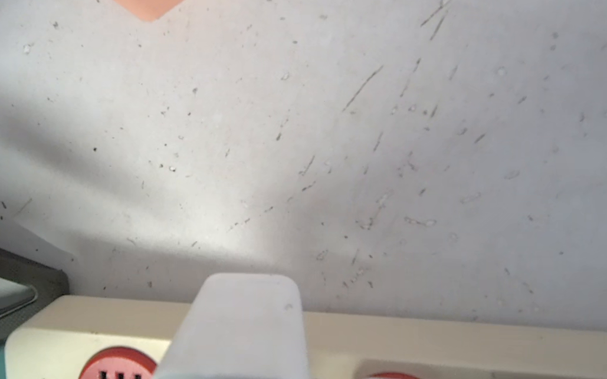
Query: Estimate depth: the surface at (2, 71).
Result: about 15.5 centimetres
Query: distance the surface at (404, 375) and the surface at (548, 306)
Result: about 5.8 centimetres
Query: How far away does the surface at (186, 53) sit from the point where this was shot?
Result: about 15.1 centimetres
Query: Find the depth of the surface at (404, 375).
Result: about 13.8 centimetres
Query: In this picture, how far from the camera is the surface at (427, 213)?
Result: about 15.6 centimetres
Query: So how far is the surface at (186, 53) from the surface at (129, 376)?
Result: about 11.5 centimetres
